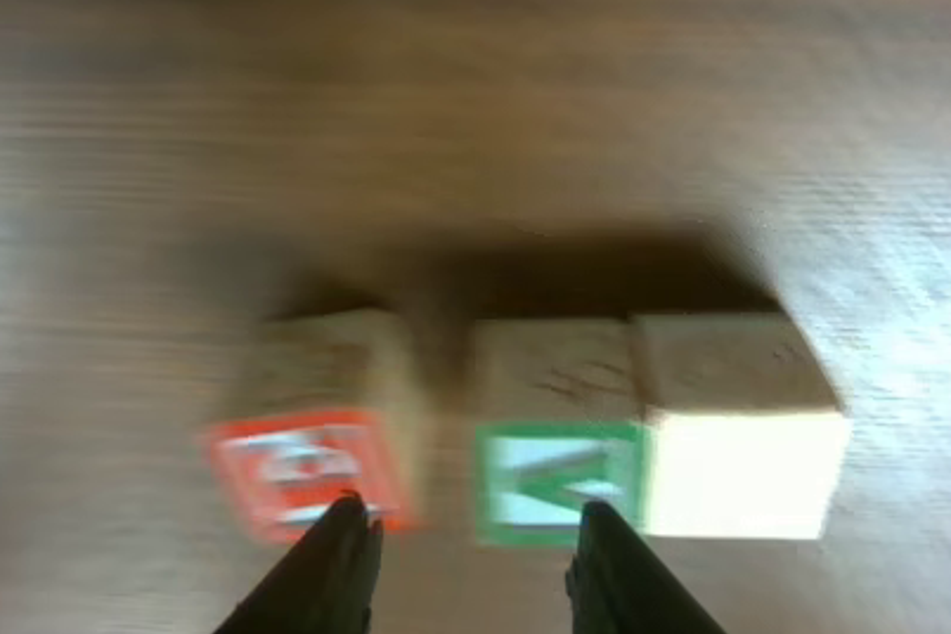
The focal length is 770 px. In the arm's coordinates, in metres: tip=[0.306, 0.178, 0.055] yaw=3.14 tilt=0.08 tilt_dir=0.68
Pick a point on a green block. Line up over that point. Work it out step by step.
Green block: pixel (557, 464)
Spot straight below the gripper: (491, 284)
Error right in the picture: about 0.014 m
Error up in the picture: about -0.018 m
Picture right, in the arm's axes = (cos(yaw), sin(yaw)) = (cos(3.14), sin(3.14)) = (-1.000, 0.002)
Picture up, in the arm's axes = (-sin(yaw), cos(yaw)) = (-0.002, -1.000)
Move = error right * picture right + error up * picture up = 0.014 * (-1.000, 0.002) + (-0.018) * (-0.002, -1.000) = (-0.014, 0.018) m
Target = tip + move = (0.306, 0.178) + (-0.014, 0.018) = (0.292, 0.196) m
Distance to move = sqrt((-0.014)^2 + 0.018^2) = 0.023 m
Lined up already (within 0.02 m)? 0.023 >= 0.02, so no
